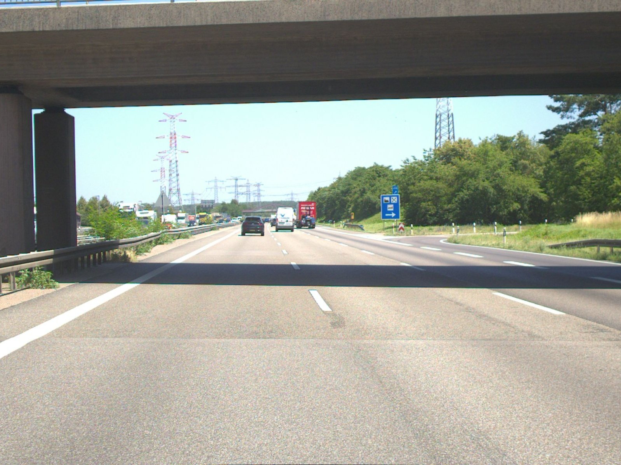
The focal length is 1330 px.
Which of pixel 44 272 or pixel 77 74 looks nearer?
pixel 44 272

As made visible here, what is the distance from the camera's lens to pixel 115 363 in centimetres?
1384

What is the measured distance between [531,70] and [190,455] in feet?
75.8

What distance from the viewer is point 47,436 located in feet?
30.5

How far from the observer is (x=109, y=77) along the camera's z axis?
30.7m

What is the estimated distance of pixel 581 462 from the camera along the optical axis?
849 centimetres

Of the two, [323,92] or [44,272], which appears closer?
[44,272]

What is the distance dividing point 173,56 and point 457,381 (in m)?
19.2

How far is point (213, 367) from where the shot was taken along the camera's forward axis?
13552 mm

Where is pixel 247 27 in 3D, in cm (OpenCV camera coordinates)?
(-134, -435, 2831)

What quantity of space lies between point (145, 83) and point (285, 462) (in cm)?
2456

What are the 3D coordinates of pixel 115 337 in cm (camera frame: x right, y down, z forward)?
(-247, 132, 1680)

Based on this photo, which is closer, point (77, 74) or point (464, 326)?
point (464, 326)

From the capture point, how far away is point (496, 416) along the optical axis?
10.4m

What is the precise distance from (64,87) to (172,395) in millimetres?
22322

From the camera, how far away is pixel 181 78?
31042mm

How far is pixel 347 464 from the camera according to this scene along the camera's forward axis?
8.30 meters

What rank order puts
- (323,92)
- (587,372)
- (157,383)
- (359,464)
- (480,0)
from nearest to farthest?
(359,464), (157,383), (587,372), (480,0), (323,92)

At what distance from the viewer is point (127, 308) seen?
2200 cm

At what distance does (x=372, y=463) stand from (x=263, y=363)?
584 centimetres

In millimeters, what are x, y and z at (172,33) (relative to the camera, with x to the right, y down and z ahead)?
(-3024, -4364, 29221)

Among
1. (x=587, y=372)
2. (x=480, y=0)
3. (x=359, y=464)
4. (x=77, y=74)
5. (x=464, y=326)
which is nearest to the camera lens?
(x=359, y=464)

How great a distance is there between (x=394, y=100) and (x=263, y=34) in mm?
10434
